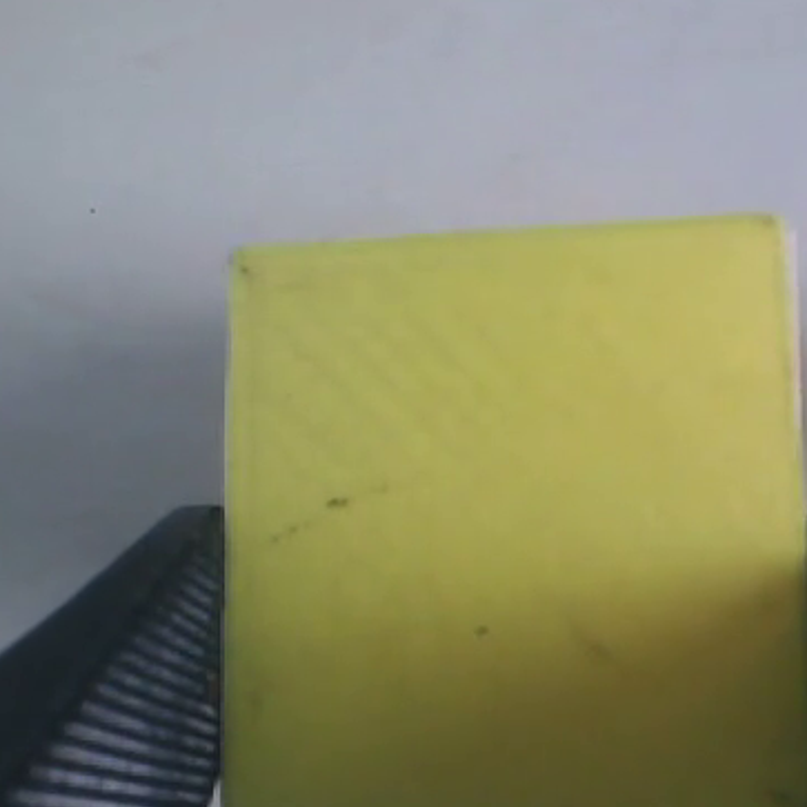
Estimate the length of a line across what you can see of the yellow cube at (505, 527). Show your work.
Real size ≈ 5.7 cm
Edges: (230, 527), (803, 527)
Size in pixels = 803 - 230 = 573 px
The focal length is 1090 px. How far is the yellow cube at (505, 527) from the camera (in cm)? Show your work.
Distance from the camera = focal length × real size / size in pixels = 1090 × 5.7 / 573 = 10.8 cm
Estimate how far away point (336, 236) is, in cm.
27.6
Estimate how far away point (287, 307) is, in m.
0.115
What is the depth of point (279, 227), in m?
0.280
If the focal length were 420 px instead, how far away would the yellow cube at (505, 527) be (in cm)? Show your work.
Distance from the camera = focal length × real size / size in pixels = 420 × 5.7 / 573 = 4.2 cm
